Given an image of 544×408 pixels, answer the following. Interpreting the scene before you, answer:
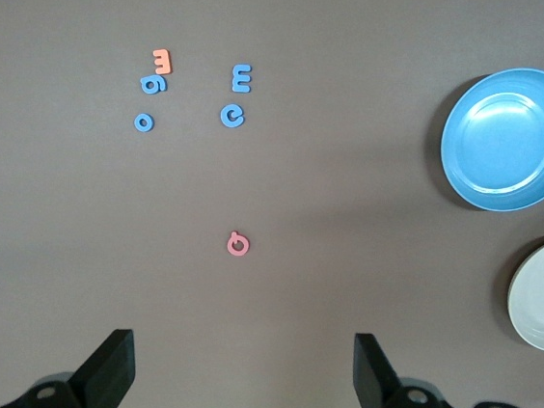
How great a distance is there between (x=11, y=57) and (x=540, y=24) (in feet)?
2.405

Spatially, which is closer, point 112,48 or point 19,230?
point 112,48

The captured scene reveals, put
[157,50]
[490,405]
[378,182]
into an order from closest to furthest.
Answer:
[490,405] → [157,50] → [378,182]

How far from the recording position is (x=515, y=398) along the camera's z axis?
637mm

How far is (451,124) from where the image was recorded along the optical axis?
527 mm

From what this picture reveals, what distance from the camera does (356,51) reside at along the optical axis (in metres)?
0.521

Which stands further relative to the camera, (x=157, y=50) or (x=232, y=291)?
(x=232, y=291)

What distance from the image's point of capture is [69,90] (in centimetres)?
52.6

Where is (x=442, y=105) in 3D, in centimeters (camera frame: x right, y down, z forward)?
(24.3, -14.1, 53.6)

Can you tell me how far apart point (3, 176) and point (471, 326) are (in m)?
0.769

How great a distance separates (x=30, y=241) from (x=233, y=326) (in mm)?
345

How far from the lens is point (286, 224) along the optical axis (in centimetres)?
57.0

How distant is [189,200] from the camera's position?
56.0cm

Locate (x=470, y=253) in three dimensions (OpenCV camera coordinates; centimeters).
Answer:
(31.0, 7.7, 58.3)

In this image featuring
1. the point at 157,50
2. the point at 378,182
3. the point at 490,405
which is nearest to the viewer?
the point at 490,405

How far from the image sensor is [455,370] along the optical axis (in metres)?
0.625

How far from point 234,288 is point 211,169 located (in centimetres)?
19.2

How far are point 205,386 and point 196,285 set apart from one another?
0.602 ft

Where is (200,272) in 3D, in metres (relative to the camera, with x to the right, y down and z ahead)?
(-0.113, 0.107, 0.584)

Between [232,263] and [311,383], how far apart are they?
25.0cm

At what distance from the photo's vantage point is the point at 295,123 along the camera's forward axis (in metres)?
0.540

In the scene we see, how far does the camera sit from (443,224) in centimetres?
57.2
